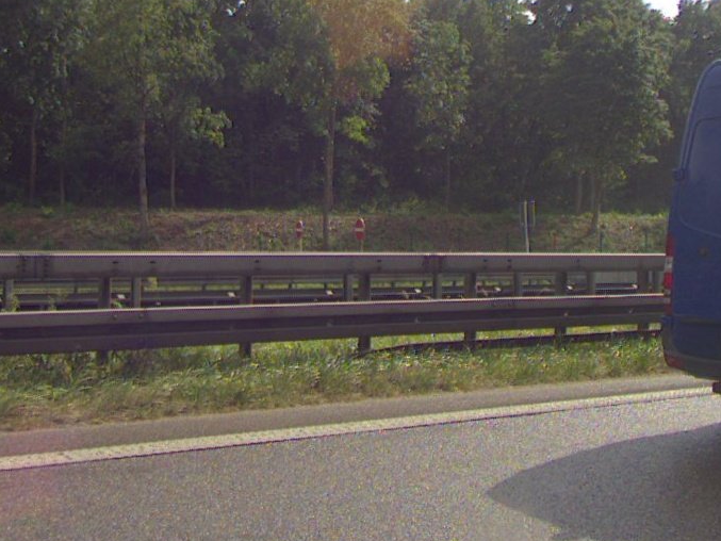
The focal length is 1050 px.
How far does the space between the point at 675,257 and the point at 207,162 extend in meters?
60.5

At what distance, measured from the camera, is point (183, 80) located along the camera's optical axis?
56786 mm

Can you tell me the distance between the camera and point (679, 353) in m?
7.19

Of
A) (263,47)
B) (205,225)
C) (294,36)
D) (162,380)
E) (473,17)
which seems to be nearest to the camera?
(162,380)

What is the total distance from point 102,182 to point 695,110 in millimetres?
62166

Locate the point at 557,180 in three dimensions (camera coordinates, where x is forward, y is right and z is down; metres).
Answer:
(72.12, 13.01, -5.89)

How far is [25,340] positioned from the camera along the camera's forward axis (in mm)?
7573

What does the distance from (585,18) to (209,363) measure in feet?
175

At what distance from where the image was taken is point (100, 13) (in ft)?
172

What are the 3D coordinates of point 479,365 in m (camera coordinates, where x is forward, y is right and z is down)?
(9.82, 1.06, 0.83)

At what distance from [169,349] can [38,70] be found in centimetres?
6201

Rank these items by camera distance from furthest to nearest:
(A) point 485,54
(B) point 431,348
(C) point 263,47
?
(A) point 485,54 → (C) point 263,47 → (B) point 431,348

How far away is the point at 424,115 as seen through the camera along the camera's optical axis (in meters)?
69.2

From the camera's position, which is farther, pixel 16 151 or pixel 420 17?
pixel 420 17

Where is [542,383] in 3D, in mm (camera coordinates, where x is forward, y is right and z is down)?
(9929, 1636, 993)

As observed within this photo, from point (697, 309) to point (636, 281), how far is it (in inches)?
19.5

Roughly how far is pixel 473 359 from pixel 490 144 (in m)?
71.4

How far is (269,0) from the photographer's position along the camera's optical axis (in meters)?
53.0

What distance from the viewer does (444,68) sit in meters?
68.2

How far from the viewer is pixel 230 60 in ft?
210

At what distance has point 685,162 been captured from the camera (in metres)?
7.15

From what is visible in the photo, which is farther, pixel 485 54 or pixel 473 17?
pixel 473 17

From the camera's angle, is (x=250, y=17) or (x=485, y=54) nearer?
(x=250, y=17)
